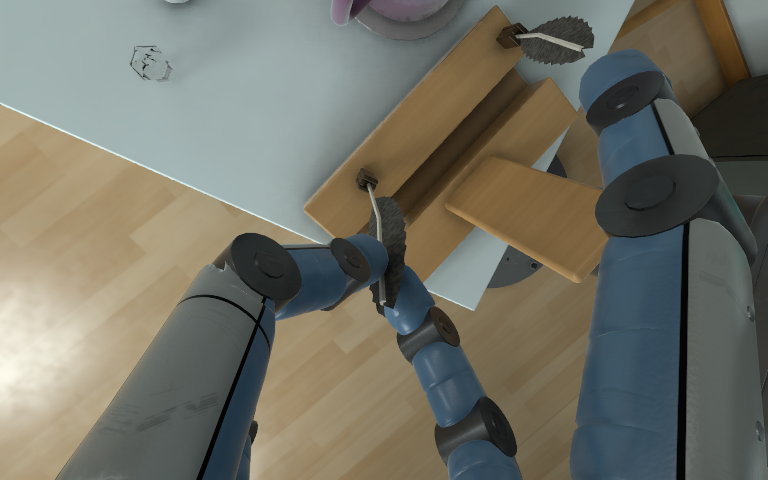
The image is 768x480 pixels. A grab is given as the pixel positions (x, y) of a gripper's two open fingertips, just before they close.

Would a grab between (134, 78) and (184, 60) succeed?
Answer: Yes

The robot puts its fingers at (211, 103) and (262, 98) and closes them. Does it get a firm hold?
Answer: No

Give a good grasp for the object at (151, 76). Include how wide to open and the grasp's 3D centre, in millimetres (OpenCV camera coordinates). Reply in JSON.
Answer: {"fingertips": [[141, 98], [178, 41]], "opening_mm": 44, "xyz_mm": [-144, -109, 238]}

